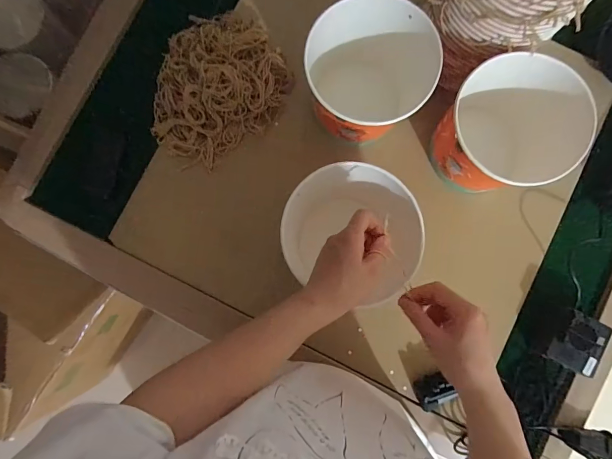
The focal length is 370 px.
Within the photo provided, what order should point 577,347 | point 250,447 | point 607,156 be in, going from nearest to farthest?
1. point 250,447
2. point 577,347
3. point 607,156

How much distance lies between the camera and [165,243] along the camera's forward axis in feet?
1.80

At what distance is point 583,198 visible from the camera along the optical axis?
0.56 m

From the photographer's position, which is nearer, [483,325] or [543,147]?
[483,325]

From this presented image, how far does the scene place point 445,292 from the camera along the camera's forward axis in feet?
1.26

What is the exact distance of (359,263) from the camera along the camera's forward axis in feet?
1.18

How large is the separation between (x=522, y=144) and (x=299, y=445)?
516mm

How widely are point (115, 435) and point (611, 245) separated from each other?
26.44 inches

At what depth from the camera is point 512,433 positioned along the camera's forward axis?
0.34 meters

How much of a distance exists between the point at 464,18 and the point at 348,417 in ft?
1.53

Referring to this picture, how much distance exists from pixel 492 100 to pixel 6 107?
3.356 feet

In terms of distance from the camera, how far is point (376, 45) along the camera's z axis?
0.54 m

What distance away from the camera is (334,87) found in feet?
1.87

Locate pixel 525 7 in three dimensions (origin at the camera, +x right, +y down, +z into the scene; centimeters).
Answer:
(23.0, -23.4, 39.3)

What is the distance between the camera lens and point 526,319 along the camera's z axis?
1.862 feet

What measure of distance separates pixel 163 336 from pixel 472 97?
121.1 centimetres

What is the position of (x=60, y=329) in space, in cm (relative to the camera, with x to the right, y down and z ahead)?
(-50.5, 20.6, 74.3)

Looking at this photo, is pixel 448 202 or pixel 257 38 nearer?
pixel 257 38

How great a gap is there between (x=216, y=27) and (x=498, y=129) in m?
0.44

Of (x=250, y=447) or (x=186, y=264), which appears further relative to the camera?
(x=186, y=264)

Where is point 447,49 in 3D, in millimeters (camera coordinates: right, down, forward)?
(192, -246, 506)

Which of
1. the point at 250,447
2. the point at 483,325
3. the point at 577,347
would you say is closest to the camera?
the point at 250,447

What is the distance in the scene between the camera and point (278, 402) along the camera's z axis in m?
0.33
